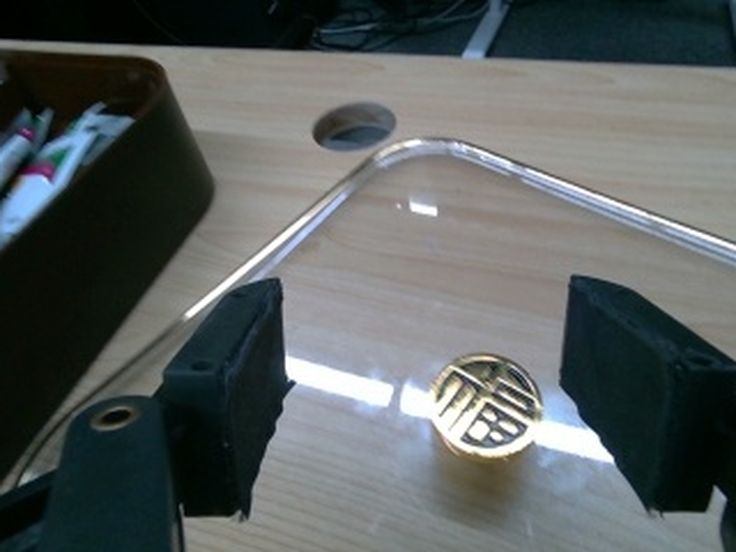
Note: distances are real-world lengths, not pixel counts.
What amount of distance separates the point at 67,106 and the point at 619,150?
0.303 m

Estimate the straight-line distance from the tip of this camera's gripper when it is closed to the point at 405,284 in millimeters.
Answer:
103

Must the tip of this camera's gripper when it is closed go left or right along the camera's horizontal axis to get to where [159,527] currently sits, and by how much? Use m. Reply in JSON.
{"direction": "left", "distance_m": 0.032}

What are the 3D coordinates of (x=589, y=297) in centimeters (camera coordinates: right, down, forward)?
(4.1, 0.4, 9.0)

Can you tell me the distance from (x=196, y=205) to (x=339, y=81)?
14.0 cm

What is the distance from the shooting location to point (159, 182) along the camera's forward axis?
22.7 centimetres

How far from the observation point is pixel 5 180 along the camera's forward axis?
0.227 metres

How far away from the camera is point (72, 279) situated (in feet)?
0.634

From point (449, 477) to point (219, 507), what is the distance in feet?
0.351

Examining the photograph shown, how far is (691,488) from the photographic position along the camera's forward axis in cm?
7.1

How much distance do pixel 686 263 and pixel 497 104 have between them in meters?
0.141

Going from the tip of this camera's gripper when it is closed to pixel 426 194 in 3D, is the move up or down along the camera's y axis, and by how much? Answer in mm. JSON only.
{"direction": "up", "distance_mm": 47}

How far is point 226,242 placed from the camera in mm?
247

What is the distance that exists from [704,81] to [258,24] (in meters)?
1.525

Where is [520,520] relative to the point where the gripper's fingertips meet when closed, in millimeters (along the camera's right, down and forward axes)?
(35, 69, 39)

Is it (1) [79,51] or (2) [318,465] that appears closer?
(2) [318,465]

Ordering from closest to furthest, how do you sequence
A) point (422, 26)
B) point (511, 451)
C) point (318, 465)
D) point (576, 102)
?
point (511, 451), point (318, 465), point (576, 102), point (422, 26)

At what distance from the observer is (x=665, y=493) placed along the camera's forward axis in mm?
72

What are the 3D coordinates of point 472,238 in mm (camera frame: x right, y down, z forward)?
(48, -17, 226)

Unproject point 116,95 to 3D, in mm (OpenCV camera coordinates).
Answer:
(-133, -95, 266)

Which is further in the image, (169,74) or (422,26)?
(422,26)

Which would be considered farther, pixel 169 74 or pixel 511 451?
pixel 169 74

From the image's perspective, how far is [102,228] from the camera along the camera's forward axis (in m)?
0.202

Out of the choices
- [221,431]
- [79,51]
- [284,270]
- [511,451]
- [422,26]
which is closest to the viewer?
[221,431]

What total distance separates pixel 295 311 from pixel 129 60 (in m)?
0.152

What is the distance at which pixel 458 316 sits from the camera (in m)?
0.201

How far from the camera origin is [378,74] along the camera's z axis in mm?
332
